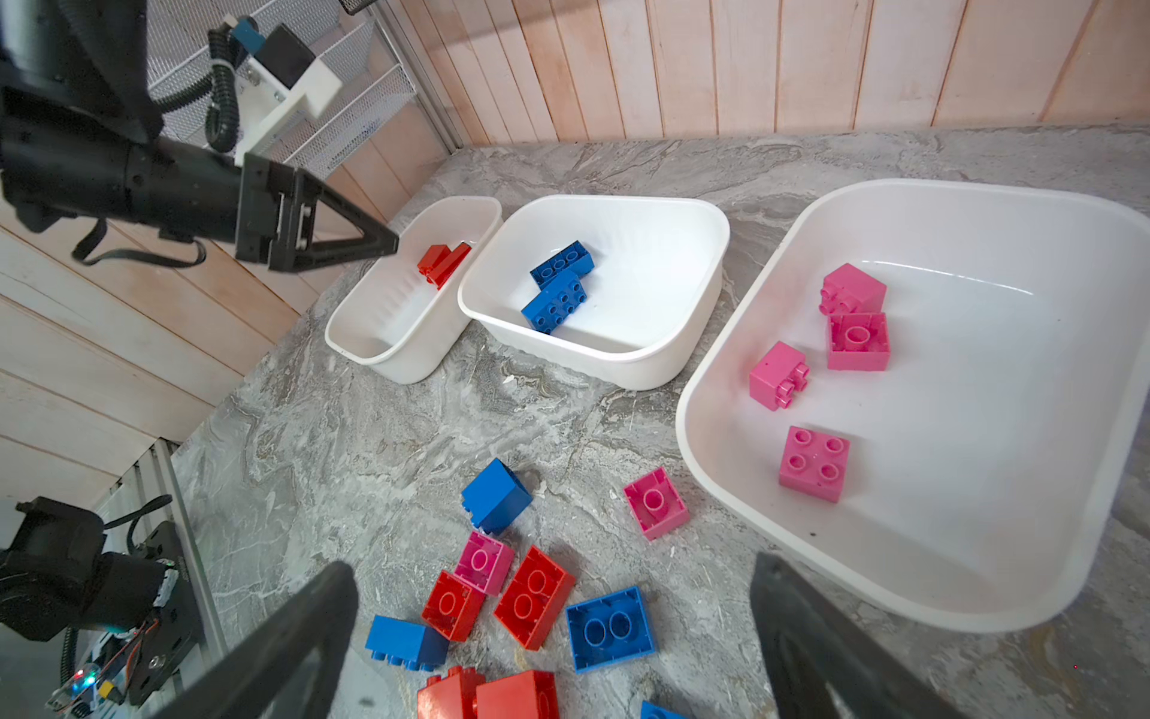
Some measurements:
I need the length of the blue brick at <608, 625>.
about 4.8 cm
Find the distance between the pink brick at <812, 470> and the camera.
about 24.0 cm
